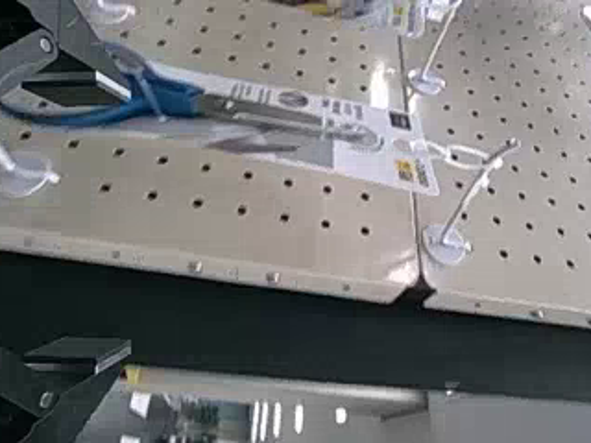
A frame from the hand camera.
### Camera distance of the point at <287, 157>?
182 millimetres

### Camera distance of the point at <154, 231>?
251 millimetres

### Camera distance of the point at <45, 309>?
250 millimetres

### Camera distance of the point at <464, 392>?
273 millimetres

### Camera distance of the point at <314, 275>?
262 millimetres

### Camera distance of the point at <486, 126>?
361 millimetres

